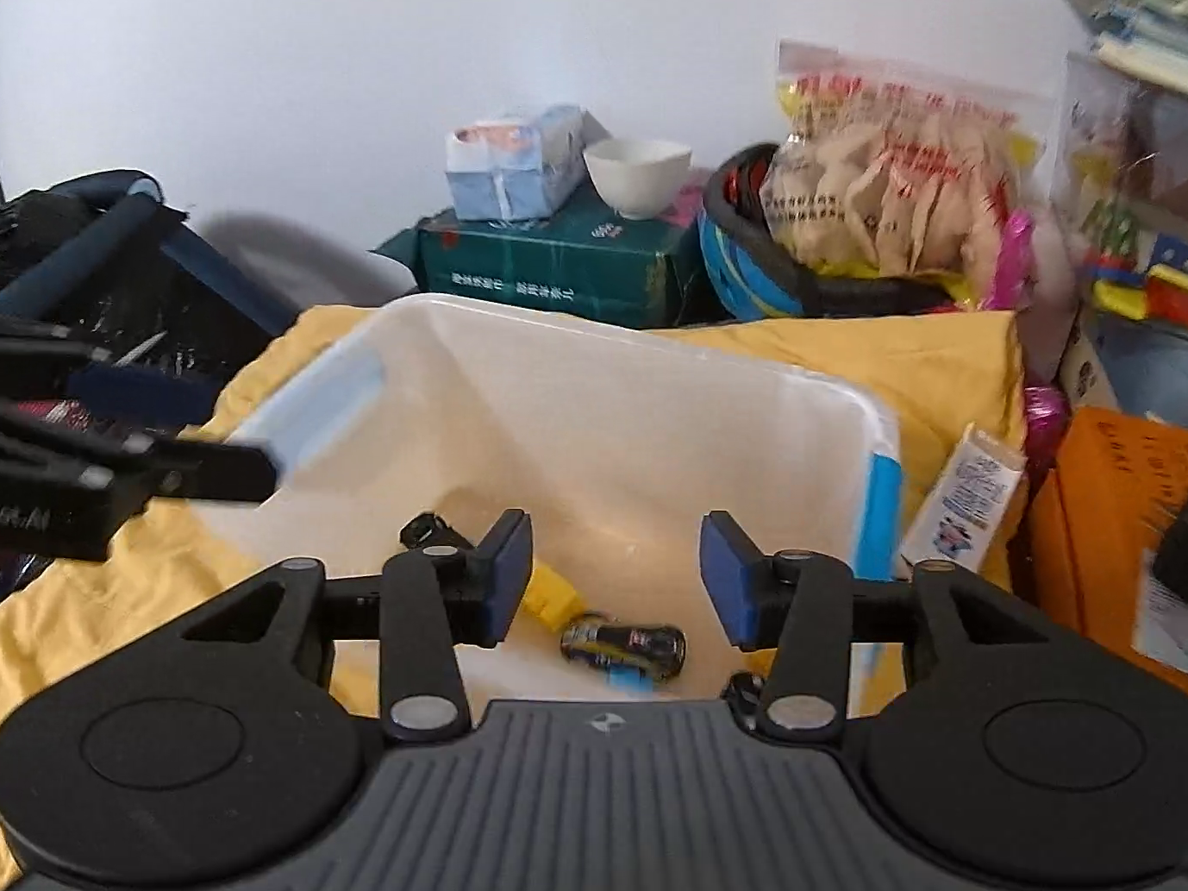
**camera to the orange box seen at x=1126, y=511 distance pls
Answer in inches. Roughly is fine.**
10

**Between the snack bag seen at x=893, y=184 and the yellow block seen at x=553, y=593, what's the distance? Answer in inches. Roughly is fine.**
15

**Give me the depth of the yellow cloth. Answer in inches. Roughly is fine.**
16

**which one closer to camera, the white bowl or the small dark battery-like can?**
small dark battery-like can

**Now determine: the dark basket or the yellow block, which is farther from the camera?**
dark basket

